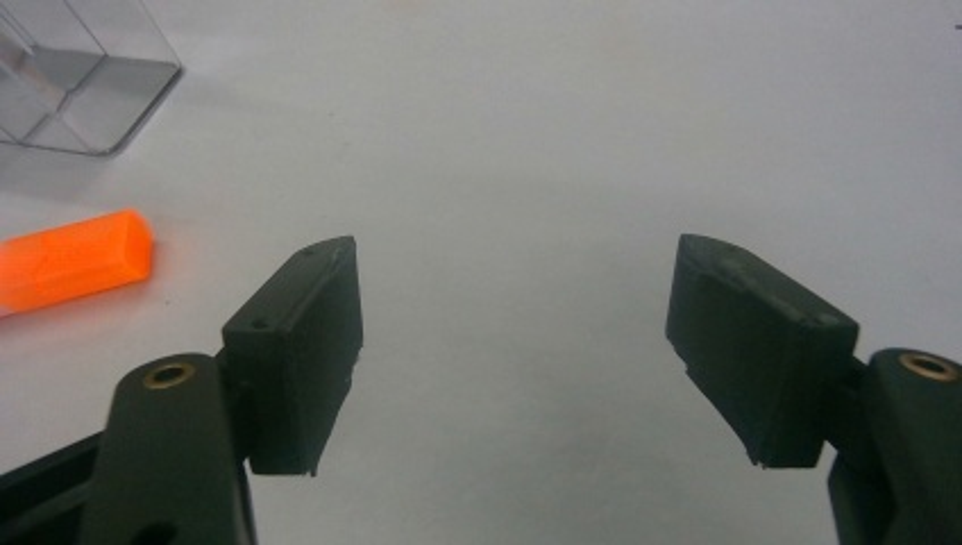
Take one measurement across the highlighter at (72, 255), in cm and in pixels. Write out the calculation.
Physical span ≈ 2.4 cm
Edge pixels: (64, 224), (82, 295)
Apparent span = √((82 − 64)² + (295 − 224)²) = 73 px
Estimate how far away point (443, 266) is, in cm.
15.8
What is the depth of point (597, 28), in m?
0.22
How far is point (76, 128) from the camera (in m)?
0.18
